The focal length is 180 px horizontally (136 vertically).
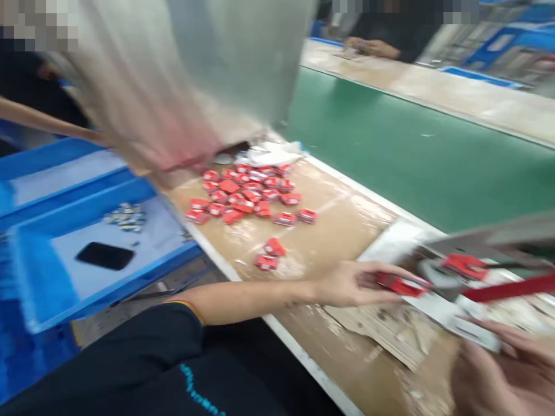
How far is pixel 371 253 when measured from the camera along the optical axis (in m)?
0.382

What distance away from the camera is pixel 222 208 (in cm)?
39.5

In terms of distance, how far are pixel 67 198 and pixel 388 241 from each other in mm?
941

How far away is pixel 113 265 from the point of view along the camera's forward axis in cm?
51.0

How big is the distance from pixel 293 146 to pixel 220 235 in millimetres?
387

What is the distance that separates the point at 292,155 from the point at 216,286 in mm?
453

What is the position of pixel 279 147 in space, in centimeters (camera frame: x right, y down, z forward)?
(0.3, -22.8, 52.2)

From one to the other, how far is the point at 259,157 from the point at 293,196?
0.167 m

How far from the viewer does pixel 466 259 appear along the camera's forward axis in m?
0.308

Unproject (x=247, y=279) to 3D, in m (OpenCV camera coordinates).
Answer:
(-0.060, 0.184, 0.342)

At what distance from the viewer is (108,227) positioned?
0.575 m

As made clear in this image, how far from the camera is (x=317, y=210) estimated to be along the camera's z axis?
1.467ft

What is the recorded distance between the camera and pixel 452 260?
1.024 feet

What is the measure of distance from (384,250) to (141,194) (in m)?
0.780

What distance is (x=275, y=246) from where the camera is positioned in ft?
1.151

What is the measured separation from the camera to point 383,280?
0.272 metres

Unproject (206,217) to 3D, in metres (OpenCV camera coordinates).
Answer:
(-0.164, 0.028, 0.395)

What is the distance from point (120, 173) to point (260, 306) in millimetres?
712
